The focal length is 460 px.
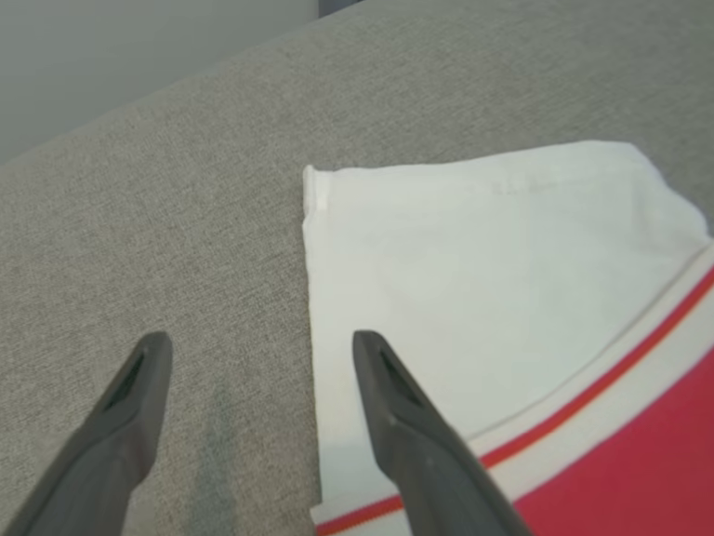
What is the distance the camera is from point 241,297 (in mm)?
160

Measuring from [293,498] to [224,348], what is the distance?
0.174 ft

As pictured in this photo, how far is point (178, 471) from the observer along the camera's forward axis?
0.128 m

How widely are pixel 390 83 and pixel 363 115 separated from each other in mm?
25

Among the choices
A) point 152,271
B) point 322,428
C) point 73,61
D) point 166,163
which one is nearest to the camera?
point 322,428

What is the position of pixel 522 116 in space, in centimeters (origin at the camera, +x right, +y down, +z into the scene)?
(6.8, -6.3, 21.2)

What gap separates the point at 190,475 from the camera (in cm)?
12.7

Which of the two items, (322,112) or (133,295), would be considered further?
(322,112)

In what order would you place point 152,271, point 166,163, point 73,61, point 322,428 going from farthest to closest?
point 73,61 → point 166,163 → point 152,271 → point 322,428

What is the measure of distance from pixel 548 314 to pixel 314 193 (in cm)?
9.4

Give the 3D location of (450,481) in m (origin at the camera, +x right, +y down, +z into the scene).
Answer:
(0.014, 0.031, 0.068)

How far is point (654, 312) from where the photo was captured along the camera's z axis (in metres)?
0.164

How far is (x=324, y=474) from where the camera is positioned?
13.1cm

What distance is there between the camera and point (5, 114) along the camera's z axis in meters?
0.377

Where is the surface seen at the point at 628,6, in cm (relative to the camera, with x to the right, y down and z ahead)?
(13.4, -13.0, 26.1)

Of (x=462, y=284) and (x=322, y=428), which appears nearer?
(x=322, y=428)

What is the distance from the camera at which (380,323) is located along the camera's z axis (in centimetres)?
15.8

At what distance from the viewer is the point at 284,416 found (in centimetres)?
13.9

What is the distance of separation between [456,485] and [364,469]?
0.072 m

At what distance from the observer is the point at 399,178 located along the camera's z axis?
0.190 metres

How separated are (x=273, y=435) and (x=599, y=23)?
9.83 inches

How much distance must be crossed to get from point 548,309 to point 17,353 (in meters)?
0.187

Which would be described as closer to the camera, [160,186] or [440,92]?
[160,186]
